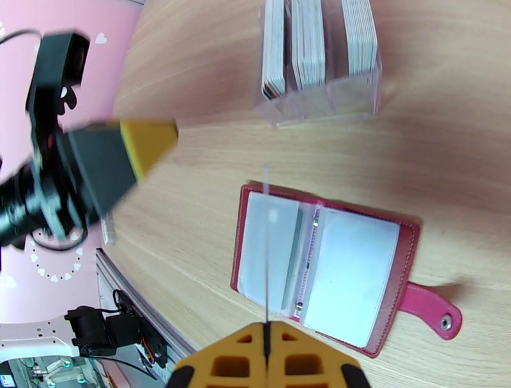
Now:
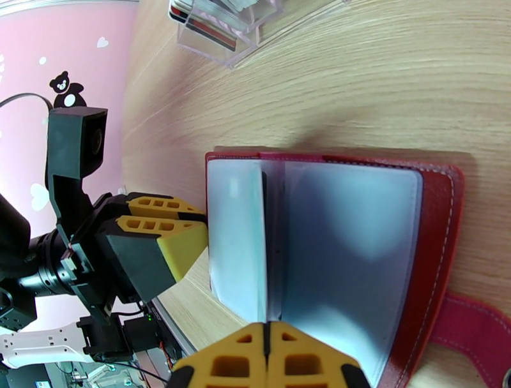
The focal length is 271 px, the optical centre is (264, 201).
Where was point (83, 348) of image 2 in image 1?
[72, 340]
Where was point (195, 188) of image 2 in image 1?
[219, 207]
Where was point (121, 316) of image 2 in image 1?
[103, 313]
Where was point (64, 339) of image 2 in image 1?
[53, 330]
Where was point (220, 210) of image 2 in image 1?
[257, 229]
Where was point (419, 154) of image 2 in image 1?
[397, 213]
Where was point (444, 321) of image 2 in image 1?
[405, 299]
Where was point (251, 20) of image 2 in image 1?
[306, 102]
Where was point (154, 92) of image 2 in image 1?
[168, 110]
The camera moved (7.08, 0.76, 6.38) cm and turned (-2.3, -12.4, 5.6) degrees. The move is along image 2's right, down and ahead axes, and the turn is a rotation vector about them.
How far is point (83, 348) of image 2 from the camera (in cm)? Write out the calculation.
Same point in image 1: (72, 340)
Lens distortion: too large to triangulate
Depth ≈ 28.7 cm
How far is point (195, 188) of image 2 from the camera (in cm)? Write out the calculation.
Same point in image 1: (219, 207)
Lens distortion: small
Corrected for the turn = (219, 207) rotated by (2.3, 12.4, -5.6) degrees = (278, 198)
Disparity in x = 278 − 195 = 83 px
Pixels from centre = 278 − 264 = 14 px
Depth = (focal length × move right − pixels from centre × move ahead) / disparity = (271 × 7.08 − 14 × 6.38) / 83 = (1918.68 − 89.32) / 83 = 1829.36 / 83 = 22.0 cm
